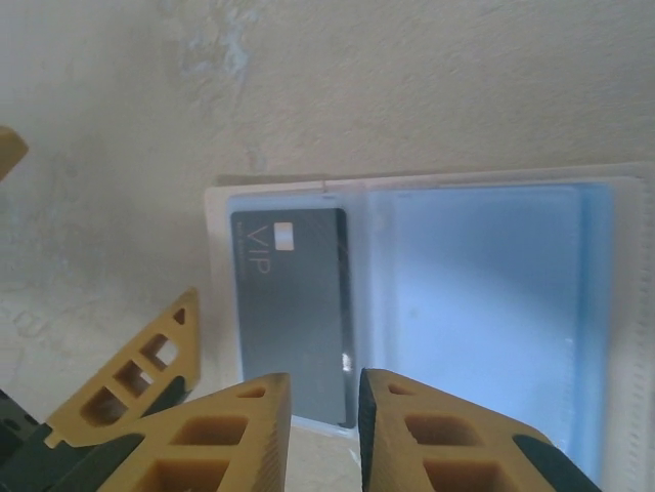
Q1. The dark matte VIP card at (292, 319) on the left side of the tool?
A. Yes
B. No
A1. A.

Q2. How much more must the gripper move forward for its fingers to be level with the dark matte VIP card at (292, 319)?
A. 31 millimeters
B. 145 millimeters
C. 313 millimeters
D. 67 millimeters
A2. D.

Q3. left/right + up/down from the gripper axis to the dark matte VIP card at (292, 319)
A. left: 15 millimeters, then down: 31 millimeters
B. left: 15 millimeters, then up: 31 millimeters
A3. A.

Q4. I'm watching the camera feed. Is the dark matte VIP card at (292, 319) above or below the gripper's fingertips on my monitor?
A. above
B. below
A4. A.

